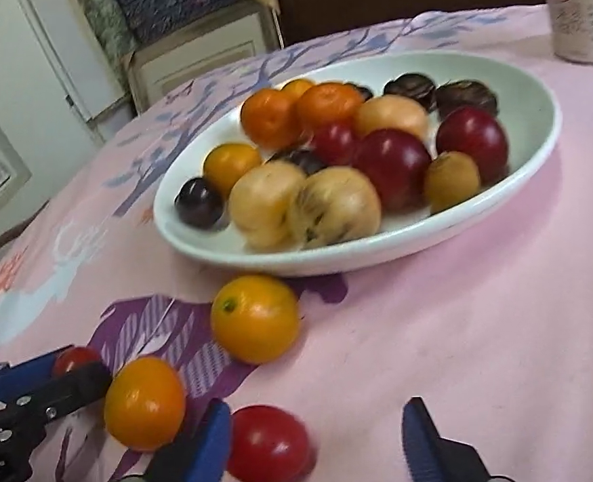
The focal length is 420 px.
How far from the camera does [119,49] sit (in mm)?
1415

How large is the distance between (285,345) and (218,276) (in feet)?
0.28

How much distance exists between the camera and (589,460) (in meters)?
0.09

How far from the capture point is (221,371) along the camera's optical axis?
178mm

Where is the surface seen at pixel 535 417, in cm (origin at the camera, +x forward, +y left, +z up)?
(11.0, -7.7, -5.5)

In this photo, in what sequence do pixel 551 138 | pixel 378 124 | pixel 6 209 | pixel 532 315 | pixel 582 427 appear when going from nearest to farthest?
pixel 582 427, pixel 532 315, pixel 551 138, pixel 378 124, pixel 6 209

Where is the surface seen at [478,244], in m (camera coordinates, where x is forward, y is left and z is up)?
(0.177, -0.082, 0.000)

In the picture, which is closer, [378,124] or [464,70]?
[378,124]

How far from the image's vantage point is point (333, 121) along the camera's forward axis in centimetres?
25.6

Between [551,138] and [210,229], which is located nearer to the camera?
[551,138]

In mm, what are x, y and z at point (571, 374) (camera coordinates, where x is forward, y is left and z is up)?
(114, -94, -42)

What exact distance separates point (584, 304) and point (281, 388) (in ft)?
0.41

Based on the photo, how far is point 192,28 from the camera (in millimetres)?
1244

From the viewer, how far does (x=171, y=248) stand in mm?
275

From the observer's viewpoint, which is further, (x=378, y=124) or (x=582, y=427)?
(x=378, y=124)

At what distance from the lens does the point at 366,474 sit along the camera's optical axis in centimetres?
12.0

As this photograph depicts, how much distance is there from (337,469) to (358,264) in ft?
0.26

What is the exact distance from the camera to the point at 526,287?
0.15 meters

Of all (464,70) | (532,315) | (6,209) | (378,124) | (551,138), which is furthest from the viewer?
(6,209)

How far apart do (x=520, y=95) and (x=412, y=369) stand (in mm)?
189

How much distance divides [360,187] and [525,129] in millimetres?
116

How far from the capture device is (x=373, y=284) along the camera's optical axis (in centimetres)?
18.3

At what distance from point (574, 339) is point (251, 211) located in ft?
0.48
